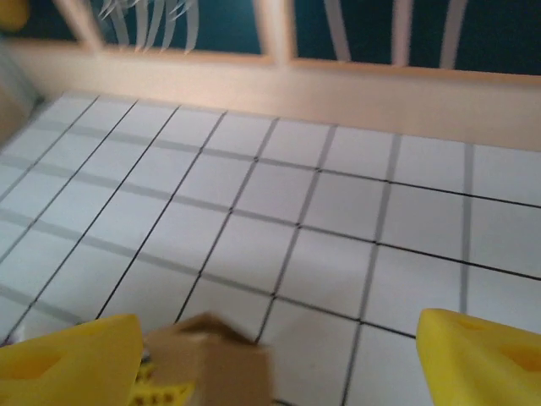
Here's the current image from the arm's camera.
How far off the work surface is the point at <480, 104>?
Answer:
about 6.6 centimetres
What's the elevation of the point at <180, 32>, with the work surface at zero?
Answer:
about 14.3 centimetres
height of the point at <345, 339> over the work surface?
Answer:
about 0.0 centimetres
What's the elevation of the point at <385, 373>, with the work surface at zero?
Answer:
about 0.0 centimetres
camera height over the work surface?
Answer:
about 37.4 centimetres
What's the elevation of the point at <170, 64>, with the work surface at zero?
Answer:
about 8.8 centimetres
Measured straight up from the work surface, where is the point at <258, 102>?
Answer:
about 2.9 centimetres
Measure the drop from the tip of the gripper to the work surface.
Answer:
about 27.9 centimetres
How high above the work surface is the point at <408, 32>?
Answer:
about 15.5 centimetres
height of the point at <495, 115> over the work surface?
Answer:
about 5.2 centimetres
